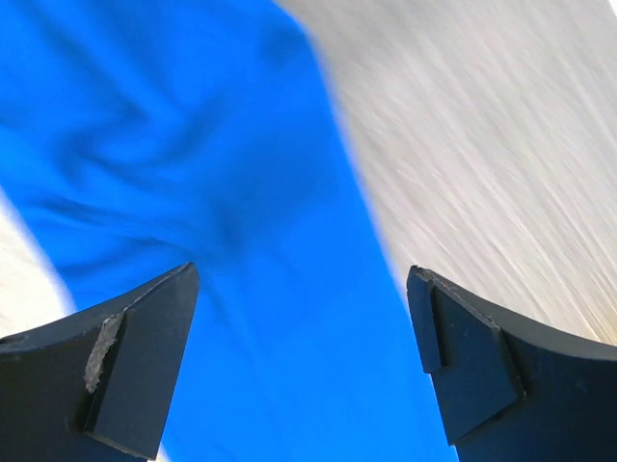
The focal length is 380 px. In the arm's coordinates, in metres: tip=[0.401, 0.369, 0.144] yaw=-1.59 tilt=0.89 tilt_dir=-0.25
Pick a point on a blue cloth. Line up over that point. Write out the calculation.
Blue cloth: pixel (170, 139)
Where the gripper would land: (258, 252)
Error right in the picture ≈ -0.058 m
Error up in the picture ≈ 0.073 m
Picture right, in the arm's axes = (cos(yaw), sin(yaw)) = (cos(-1.59), sin(-1.59)) = (-0.019, -1.000)
Picture up, in the arm's axes = (-sin(yaw), cos(yaw)) = (1.000, -0.019)
Move = error right * picture right + error up * picture up = -0.058 * (-0.019, -1.000) + 0.073 * (1.000, -0.019) = (0.074, 0.057) m
Target = tip + move = (0.401, 0.369) + (0.074, 0.057) = (0.475, 0.426) m
Distance to move = sqrt(0.074^2 + 0.057^2) = 0.093 m
Lined up before moving (within 0.02 m)? 0.093 >= 0.02, so no
